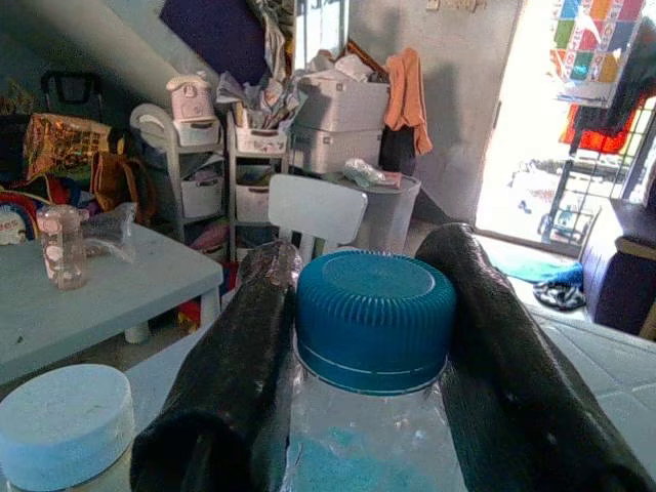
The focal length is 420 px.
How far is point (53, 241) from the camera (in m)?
0.87
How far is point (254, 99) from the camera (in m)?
1.53
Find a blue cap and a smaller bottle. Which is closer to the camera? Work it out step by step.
Blue cap: pixel (374, 312), depth ≈ 6.9 cm
Smaller bottle: pixel (63, 243), depth ≈ 87.9 cm
Depths: 6.9 < 87.9
Closer: blue cap
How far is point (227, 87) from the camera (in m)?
1.45
